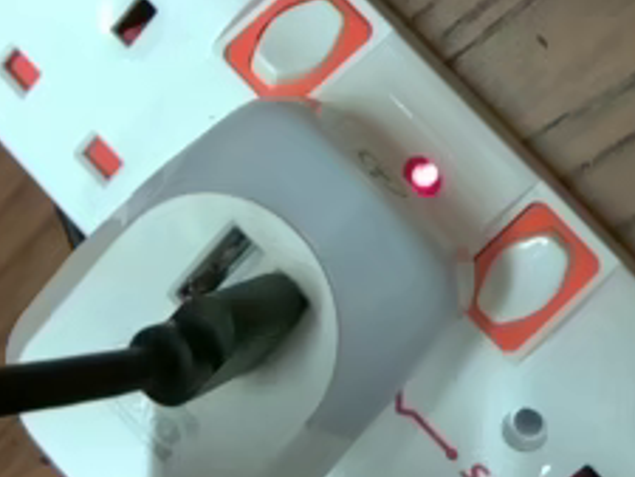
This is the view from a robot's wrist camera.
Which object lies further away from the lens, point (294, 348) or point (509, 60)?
point (509, 60)
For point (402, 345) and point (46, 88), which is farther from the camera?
point (46, 88)
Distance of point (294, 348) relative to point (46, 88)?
about 3.1 inches
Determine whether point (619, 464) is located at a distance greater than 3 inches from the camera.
yes
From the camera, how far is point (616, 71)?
about 6.2 inches
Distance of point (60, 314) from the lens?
about 5.3 inches
